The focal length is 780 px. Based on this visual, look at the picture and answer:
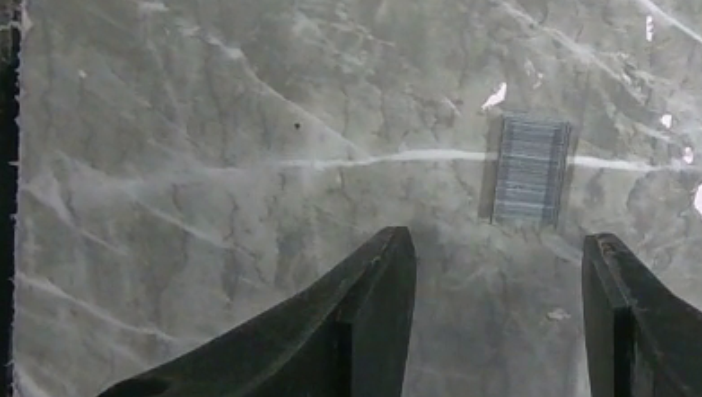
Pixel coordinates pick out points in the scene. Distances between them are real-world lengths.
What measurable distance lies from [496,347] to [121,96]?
87 millimetres

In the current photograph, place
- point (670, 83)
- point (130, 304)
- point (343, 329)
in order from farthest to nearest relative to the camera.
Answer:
1. point (130, 304)
2. point (670, 83)
3. point (343, 329)

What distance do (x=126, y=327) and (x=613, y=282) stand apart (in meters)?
0.105

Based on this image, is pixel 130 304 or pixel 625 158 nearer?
pixel 625 158

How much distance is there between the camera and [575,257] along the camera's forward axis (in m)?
0.150

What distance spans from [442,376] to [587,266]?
0.043 m

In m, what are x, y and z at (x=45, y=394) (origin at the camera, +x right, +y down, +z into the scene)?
(-0.060, 0.039, 0.179)

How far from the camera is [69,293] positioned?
172 millimetres

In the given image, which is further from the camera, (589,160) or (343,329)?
(589,160)

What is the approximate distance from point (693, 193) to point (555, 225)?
0.028 meters

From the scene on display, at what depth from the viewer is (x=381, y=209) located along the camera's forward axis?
0.155m

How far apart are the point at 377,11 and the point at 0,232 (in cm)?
8.6

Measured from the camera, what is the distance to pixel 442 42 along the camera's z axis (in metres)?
0.144

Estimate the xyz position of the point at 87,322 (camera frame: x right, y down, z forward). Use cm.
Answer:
(-5.1, 2.4, 17.3)

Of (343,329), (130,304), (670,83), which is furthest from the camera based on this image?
(130,304)

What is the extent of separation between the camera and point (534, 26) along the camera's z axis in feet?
0.459

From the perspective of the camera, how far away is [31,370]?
17.8cm

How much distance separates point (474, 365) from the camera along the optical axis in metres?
0.160

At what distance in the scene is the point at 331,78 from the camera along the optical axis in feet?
0.492

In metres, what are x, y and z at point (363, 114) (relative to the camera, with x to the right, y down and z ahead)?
(0.003, -0.016, 0.150)

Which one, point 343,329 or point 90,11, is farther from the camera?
point 90,11

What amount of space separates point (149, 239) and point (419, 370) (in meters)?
0.059

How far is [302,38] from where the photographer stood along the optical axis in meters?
0.149
